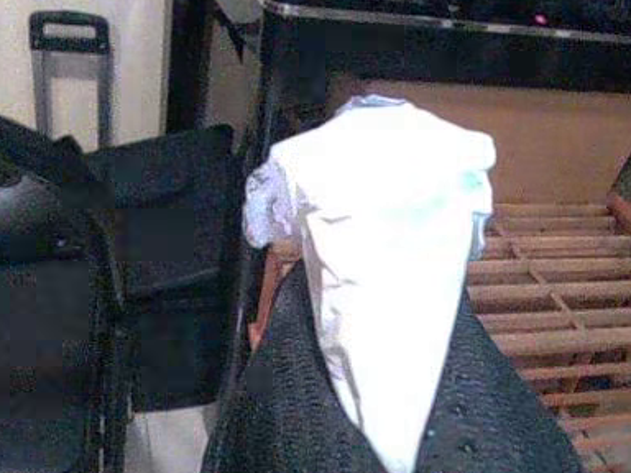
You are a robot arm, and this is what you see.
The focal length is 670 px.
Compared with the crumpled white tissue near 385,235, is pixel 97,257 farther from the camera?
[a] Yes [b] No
a

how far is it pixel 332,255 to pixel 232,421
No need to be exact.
2 cm.

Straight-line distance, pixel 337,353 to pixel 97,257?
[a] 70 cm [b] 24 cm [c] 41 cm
c

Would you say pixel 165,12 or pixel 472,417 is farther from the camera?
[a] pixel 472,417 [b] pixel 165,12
b

